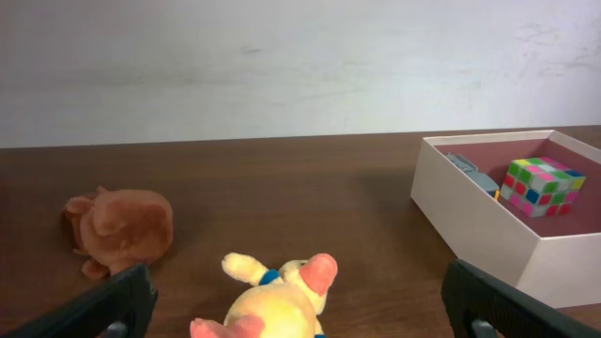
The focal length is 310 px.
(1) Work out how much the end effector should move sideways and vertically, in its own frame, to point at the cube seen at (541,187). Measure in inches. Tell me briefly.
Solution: Go 11.4 in to the right and 4.3 in down.
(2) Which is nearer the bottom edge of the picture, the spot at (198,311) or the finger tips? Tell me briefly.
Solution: The spot at (198,311) is nearer the bottom of the picture than the finger tips.
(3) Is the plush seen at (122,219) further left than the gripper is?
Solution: Yes.
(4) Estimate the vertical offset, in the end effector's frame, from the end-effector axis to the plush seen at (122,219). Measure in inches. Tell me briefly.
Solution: Go 3.9 in down.
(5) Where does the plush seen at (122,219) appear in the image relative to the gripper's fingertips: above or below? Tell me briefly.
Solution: The plush seen at (122,219) appears above the gripper's fingertips in the image.
